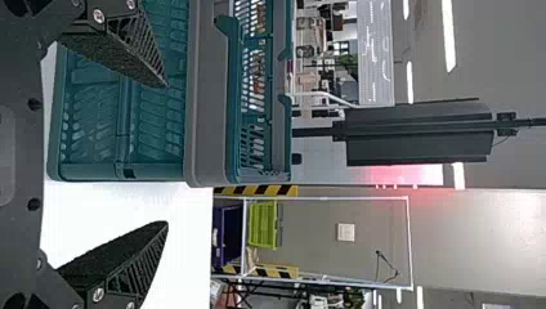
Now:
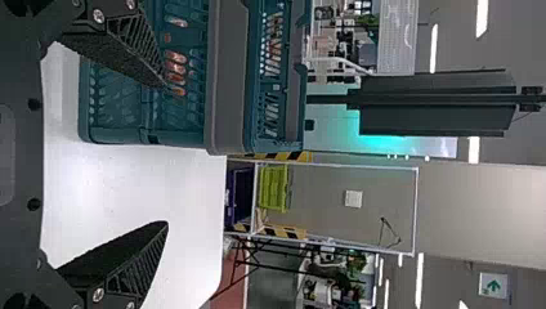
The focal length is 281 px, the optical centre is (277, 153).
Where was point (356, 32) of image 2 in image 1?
[336, 71]
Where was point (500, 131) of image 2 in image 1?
[483, 156]
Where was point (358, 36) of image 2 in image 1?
[339, 74]
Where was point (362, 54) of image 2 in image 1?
[344, 91]
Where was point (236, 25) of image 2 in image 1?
[215, 53]
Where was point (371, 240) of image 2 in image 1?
[367, 275]
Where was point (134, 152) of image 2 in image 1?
[111, 190]
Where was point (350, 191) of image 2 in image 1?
[343, 224]
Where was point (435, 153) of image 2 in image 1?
[423, 181]
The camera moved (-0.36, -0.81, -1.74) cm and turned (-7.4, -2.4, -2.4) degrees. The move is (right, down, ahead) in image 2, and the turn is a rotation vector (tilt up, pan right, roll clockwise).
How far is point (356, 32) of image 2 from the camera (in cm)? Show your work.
Same point in image 1: (336, 71)
Lens distortion: small
Corrected for the turn = (336, 71) rotated by (7.4, 2.4, 2.4) degrees = (356, 32)
Parallax in x = 356 − 356 = 0 px, too small to triangulate
Estimated depth ≈ 723.6 cm
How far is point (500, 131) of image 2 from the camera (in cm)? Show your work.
Same point in image 1: (483, 156)
Lens distortion: small
Corrected for the turn = (483, 156) rotated by (7.4, 2.4, 2.4) degrees = (503, 128)
Parallax in x = 503 − 500 = 3 px, too small to triangulate
Estimated depth ≈ 139.0 cm
